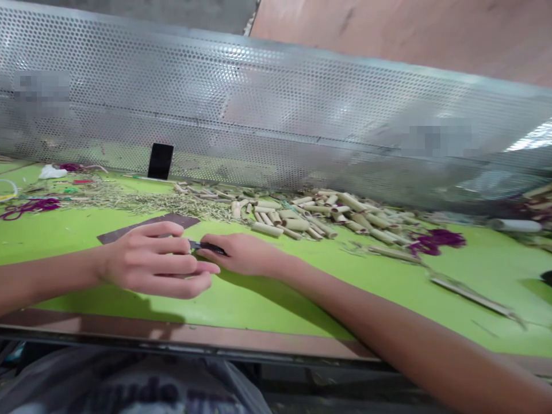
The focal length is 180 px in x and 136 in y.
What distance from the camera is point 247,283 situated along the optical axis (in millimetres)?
303

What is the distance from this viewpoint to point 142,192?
43.7cm

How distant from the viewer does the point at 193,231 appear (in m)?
0.366

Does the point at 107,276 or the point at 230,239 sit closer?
the point at 107,276

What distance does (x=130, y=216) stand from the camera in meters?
0.326

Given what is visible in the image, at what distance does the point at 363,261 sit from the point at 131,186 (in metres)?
0.635

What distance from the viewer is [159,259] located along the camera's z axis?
129 mm

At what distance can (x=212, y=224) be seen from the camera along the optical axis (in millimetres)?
428

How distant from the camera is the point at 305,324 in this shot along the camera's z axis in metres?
0.287

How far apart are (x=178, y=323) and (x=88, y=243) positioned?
21.4 cm

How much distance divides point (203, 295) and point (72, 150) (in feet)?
3.250

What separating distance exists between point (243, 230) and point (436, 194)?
146.3 centimetres

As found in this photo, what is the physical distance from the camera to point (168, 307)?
20.2 cm

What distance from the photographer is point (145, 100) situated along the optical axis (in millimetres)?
1949

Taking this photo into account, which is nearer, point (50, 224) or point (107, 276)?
point (107, 276)

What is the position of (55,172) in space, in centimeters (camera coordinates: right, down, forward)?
(-59.9, -13.6, 31.6)

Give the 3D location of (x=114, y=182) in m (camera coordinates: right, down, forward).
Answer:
(-0.479, -0.105, 0.435)

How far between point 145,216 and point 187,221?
0.103 meters

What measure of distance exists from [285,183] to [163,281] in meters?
0.832

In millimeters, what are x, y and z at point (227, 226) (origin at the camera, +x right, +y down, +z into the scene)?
(-105, 64, 445)
